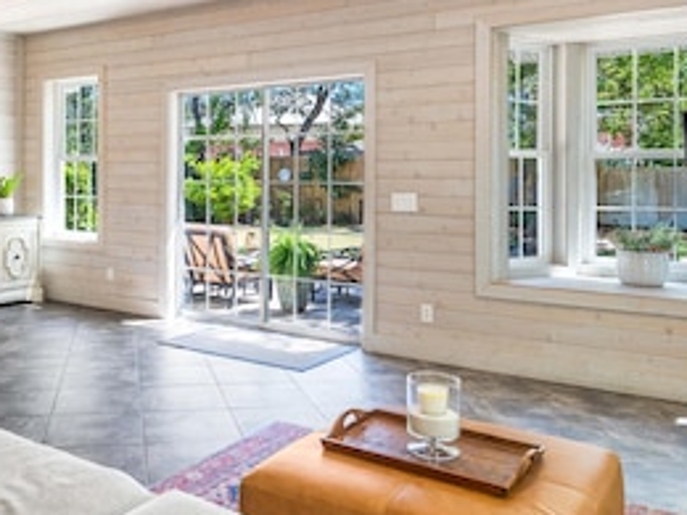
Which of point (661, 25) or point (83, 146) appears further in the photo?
point (83, 146)

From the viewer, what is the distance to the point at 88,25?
6369mm

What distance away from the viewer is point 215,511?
1.73m

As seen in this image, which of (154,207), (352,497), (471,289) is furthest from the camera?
(154,207)

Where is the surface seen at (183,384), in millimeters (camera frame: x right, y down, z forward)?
(-948, 721, 4376)

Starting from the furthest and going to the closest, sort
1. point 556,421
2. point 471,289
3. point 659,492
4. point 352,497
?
point 471,289, point 556,421, point 659,492, point 352,497

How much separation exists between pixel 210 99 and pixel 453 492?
15.1 ft

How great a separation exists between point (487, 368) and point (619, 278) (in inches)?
37.5

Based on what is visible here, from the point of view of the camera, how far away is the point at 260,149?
5914 millimetres

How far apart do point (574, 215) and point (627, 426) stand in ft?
5.24

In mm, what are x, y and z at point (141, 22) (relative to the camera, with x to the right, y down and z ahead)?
(-1747, -2029, 6133)

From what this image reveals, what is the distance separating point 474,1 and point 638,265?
1.86m

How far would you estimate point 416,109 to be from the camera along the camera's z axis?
507 centimetres

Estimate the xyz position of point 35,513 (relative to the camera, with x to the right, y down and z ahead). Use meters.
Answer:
(-0.70, 0.57, 1.68)

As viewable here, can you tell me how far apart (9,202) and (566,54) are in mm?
4883

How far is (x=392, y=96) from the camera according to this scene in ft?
16.9

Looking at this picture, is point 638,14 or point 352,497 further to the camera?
point 638,14

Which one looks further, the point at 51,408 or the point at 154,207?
the point at 154,207

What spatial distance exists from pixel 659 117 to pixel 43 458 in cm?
426

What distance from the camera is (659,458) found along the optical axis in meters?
3.68

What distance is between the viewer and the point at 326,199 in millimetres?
5682

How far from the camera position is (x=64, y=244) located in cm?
672

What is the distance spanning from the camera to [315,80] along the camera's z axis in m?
5.45
